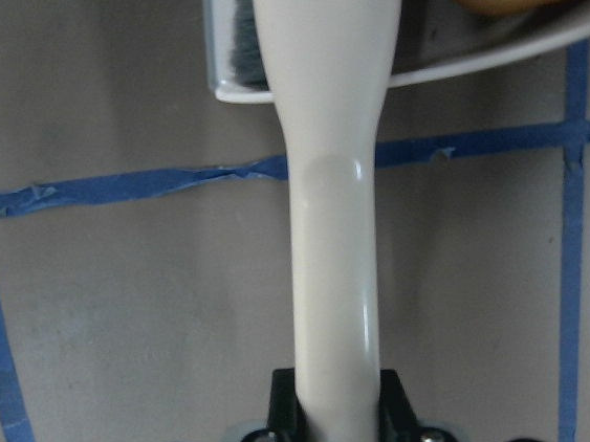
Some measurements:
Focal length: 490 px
Q: Figure out whether the spot at pixel [576, 401] or the spot at pixel [488, 166] is nearer the camera.
A: Looks like the spot at pixel [488, 166].
Q: Figure out whether the spot at pixel [94, 49] or the spot at pixel [586, 129] is nearer the camera.
A: Looks like the spot at pixel [94, 49].
Q: Figure out whether the spot at pixel [99, 148] or the spot at pixel [431, 242] is nearer the camera.
A: Looks like the spot at pixel [99, 148].
Q: How far is the spot at pixel [11, 259] from me, looking through this camera?
A: I'd say 17.5cm.
Q: I want to know how far the spot at pixel [99, 148] is from the spot at pixel [488, 166].
A: Around 15.1cm, point to point.
Q: How far is the spot at pixel [94, 49] from the spot at pixel [11, 259]?
A: It's about 8.0cm.
Q: Distance from the spot at pixel [586, 129] to the spot at pixel [431, 242]?
A: The distance is about 8.0cm.
